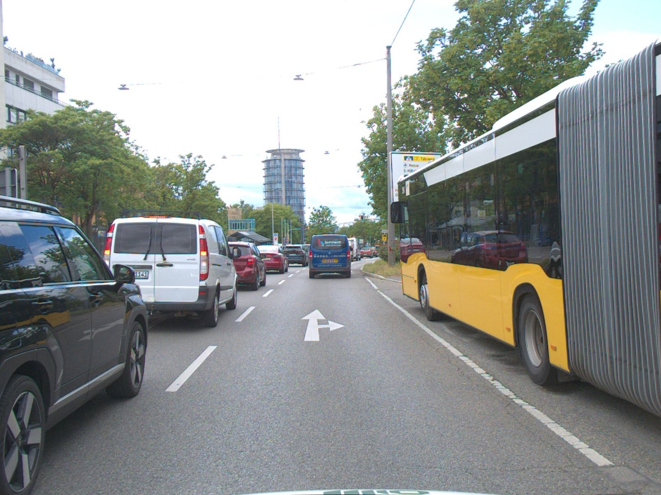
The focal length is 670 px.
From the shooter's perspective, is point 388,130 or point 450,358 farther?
point 388,130

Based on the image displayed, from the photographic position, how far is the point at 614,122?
5.28m

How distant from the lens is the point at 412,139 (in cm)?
3433

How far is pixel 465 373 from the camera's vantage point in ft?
25.7

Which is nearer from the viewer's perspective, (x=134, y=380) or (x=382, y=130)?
(x=134, y=380)

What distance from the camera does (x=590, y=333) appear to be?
19.4 ft

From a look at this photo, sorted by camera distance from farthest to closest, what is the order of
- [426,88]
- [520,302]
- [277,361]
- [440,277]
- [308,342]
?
[426,88]
[440,277]
[308,342]
[277,361]
[520,302]

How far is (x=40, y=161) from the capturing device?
46.3 m

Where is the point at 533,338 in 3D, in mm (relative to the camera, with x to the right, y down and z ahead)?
(2279, 969, 7448)

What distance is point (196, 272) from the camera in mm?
11116

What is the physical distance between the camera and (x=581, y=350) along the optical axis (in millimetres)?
6083

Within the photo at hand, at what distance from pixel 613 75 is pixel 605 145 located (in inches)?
21.1

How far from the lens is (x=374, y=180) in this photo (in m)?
36.0

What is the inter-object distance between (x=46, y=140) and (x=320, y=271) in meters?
29.3

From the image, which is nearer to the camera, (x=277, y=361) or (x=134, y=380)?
(x=134, y=380)

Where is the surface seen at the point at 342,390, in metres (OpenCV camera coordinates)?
(0.13, 1.45, 7.09)

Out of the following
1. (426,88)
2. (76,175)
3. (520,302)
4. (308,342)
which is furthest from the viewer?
(76,175)

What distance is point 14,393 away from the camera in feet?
12.3

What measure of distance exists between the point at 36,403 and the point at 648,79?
4637 millimetres

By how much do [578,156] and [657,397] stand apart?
2105 mm

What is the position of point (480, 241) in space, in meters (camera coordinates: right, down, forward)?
(2.13, -0.08, 9.40)

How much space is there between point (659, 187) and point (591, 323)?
1.62 meters

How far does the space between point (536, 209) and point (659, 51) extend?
6.82 m
